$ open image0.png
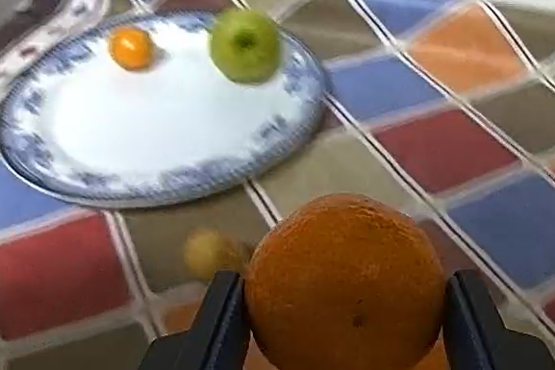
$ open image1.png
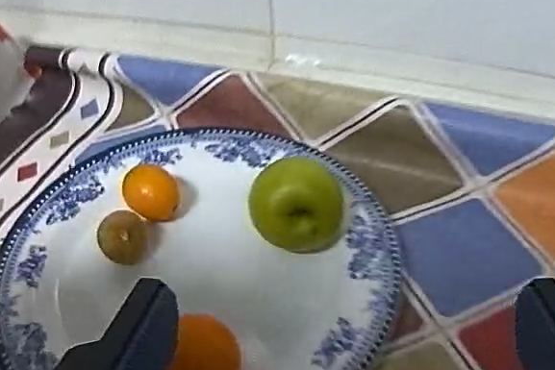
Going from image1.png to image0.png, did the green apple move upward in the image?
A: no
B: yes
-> B: yes
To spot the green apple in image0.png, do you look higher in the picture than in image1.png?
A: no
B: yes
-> B: yes
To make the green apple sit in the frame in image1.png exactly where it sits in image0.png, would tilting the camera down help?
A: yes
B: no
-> A: yes
